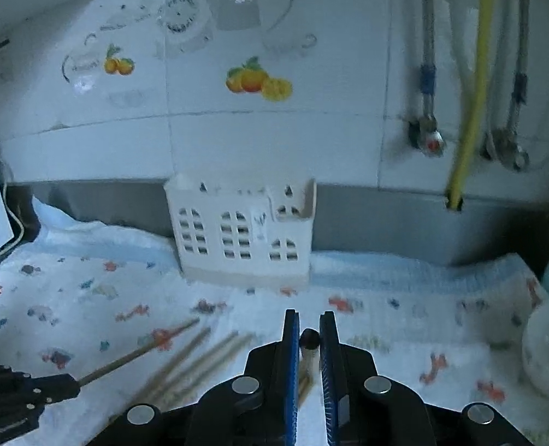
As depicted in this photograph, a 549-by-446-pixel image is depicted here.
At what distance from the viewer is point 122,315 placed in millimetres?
408

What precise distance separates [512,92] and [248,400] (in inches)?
20.37

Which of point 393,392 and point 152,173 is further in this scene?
point 152,173

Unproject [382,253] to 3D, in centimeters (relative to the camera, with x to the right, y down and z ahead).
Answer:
(17.0, 4.7, 51.1)

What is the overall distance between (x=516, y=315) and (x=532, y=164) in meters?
0.246

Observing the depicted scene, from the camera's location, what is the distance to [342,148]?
0.478 meters

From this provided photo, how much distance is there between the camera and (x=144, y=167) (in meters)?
0.552

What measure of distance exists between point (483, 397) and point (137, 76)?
64.5 cm

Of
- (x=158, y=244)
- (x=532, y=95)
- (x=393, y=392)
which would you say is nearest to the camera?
(x=393, y=392)

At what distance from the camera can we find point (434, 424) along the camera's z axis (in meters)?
0.064

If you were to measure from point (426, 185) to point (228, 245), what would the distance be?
12.10 inches

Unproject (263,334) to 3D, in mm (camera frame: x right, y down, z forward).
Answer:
(-14, 130, 380)

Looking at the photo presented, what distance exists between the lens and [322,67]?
432mm

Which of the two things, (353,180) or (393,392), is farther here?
(353,180)

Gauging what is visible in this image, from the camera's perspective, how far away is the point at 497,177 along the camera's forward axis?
0.440 m

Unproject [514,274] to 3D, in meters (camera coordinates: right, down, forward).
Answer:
(0.323, 0.068, 0.366)

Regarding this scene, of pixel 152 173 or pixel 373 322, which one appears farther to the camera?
pixel 152 173

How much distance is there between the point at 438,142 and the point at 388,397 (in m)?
0.383

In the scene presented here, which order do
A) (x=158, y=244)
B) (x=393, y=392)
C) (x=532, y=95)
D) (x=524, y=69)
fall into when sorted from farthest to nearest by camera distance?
(x=158, y=244) → (x=532, y=95) → (x=524, y=69) → (x=393, y=392)

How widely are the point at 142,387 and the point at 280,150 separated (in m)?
0.371

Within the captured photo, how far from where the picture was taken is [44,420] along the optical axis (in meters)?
0.250

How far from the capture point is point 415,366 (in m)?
0.320

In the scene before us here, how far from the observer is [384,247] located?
0.508m
